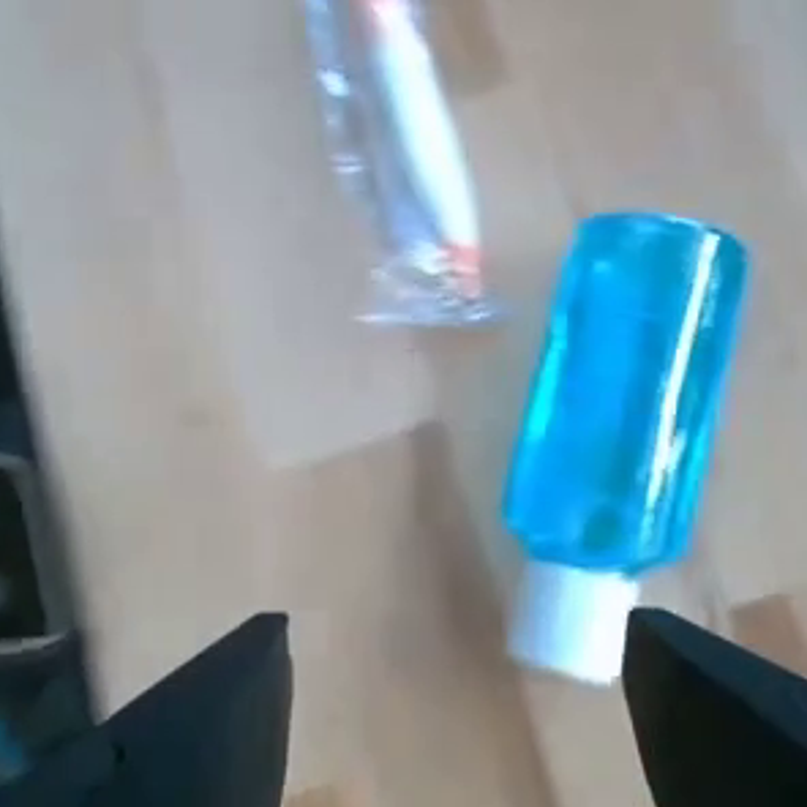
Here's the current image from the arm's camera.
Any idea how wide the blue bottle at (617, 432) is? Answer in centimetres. Probably around 3.7 centimetres.
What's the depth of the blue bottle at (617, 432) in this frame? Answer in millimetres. Approximately 167 millimetres.
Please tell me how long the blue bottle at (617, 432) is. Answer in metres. Roughly 0.089 metres at its longest.
